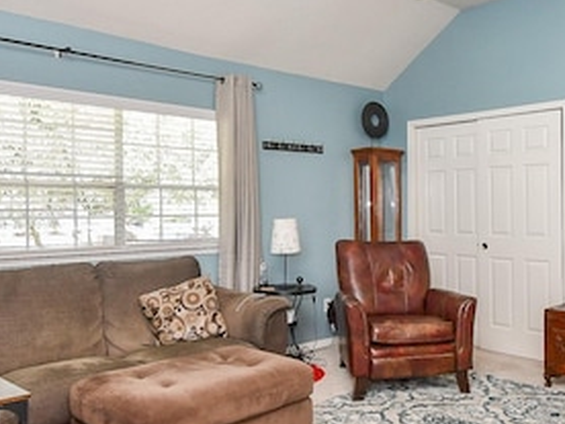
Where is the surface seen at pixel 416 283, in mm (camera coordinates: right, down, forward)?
(1037, 540, 4328)

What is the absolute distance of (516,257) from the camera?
4.60m

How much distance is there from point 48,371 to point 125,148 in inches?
66.3

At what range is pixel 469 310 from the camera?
12.4 ft

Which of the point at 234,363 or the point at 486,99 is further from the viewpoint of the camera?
the point at 486,99

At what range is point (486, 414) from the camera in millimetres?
3355

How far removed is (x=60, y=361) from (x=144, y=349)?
1.46 feet

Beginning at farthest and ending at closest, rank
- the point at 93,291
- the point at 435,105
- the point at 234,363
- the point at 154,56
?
the point at 435,105
the point at 154,56
the point at 93,291
the point at 234,363

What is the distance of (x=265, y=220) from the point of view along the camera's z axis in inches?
192

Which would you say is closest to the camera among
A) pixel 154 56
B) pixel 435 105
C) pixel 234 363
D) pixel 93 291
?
pixel 234 363

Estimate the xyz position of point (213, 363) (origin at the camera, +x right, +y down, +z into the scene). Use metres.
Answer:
(-0.32, 0.74, 2.95)

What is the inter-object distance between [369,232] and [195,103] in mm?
1996

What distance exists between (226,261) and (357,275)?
100 cm

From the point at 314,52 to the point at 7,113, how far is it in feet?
7.78

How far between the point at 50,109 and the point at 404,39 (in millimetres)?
3022

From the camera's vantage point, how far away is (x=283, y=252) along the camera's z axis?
4.66m

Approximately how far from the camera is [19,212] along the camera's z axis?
12.4ft

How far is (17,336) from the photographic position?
3.28 metres

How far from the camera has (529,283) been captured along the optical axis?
14.8 feet

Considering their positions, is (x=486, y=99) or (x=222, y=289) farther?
(x=486, y=99)

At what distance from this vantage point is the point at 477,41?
4.89 m

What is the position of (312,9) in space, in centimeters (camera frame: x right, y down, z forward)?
(25, -158, 446)

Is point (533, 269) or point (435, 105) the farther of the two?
point (435, 105)
